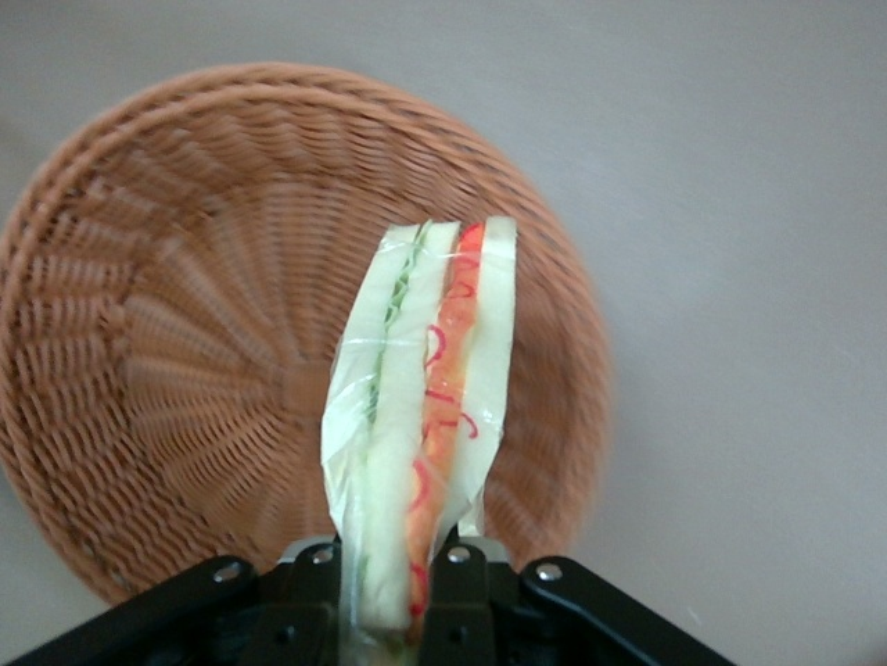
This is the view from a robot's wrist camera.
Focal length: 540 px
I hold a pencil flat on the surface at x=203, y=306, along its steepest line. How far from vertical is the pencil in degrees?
87 degrees
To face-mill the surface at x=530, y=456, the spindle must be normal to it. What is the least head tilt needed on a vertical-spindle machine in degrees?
56 degrees
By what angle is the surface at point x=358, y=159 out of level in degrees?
56 degrees
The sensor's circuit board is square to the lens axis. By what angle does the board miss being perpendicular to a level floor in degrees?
78 degrees
